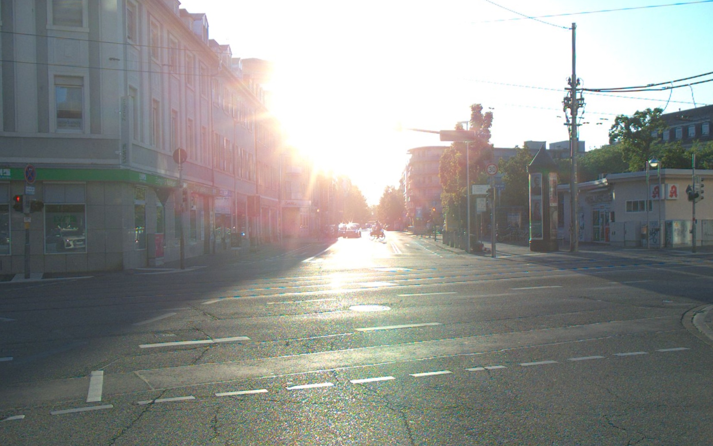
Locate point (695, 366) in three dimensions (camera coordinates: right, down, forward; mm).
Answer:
(3734, 1511, 7617)

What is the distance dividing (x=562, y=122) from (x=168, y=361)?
30093mm

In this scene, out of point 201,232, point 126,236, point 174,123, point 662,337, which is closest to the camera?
point 662,337

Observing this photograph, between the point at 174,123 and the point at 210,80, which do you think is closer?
the point at 174,123

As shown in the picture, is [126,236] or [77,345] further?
[126,236]

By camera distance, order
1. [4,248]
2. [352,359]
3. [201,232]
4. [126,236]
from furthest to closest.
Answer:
[201,232] > [126,236] > [4,248] > [352,359]

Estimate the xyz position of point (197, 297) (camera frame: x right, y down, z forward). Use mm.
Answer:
(-3527, 1582, 15492)

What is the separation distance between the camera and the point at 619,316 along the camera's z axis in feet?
37.6

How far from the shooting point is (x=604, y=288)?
15.8 meters

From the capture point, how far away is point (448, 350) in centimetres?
860

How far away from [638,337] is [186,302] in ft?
28.8

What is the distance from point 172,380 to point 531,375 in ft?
12.2

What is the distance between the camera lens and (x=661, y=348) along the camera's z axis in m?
8.64

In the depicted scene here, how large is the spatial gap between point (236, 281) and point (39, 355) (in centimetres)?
1111

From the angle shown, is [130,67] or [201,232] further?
[201,232]

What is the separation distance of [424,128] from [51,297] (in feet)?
64.7

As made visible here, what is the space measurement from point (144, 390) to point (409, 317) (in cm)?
576

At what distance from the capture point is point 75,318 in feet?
39.9

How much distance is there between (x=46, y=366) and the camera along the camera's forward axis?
26.6 feet

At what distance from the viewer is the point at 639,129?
55163mm

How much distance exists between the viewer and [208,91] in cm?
4144

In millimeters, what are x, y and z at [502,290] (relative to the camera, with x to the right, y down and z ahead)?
(3296, 1447, 15692)

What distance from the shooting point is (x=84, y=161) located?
26374 mm
